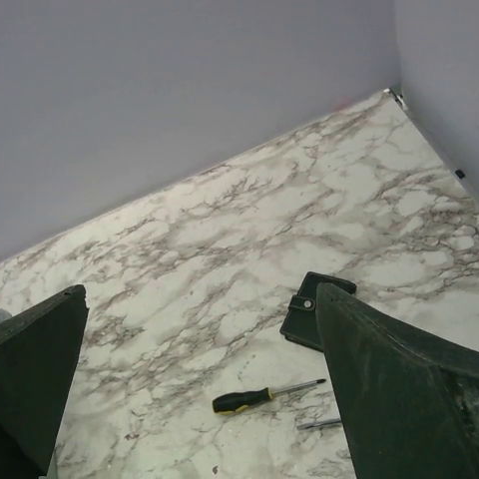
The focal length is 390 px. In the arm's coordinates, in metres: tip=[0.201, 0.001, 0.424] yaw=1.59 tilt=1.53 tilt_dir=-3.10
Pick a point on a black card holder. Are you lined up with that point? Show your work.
Black card holder: pixel (298, 328)
Spot straight below the gripper: (359, 458)
Offset right in the image ≈ -0.045 m
Offset up in the image ≈ 0.165 m
Image right, in the arm's axes = (cos(yaw), sin(yaw)) = (cos(1.59), sin(1.59)) = (-0.019, 1.000)
Image up, in the arm's axes = (-sin(yaw), cos(yaw)) = (-1.000, -0.019)
Move = offset right · image right + offset up · image up = -0.045 · (-0.019, 1.000) + 0.165 · (-1.000, -0.019) = (-0.164, -0.048) m
New position = tip + move = (0.201, 0.001) + (-0.164, -0.048) = (0.037, -0.047) m
Distance to move = √((-0.164)² + (-0.048)²) = 0.171 m
Lined up (within 0.02 m)? 0.171 ≥ 0.02, so no
